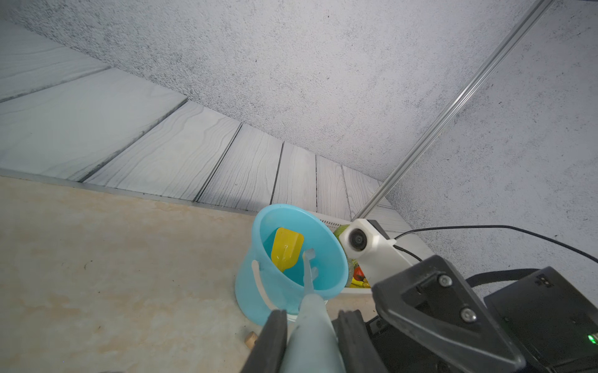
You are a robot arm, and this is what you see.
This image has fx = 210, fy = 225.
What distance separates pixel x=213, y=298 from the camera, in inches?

Somewhere near 16.6 in.

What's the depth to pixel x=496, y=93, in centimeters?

67.7 cm.

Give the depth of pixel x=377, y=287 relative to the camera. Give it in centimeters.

It's 11.0 cm away.

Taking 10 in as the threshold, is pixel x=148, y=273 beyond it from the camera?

Yes

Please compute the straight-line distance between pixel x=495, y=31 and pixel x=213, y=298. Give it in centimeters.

The distance is about 105.1 cm.

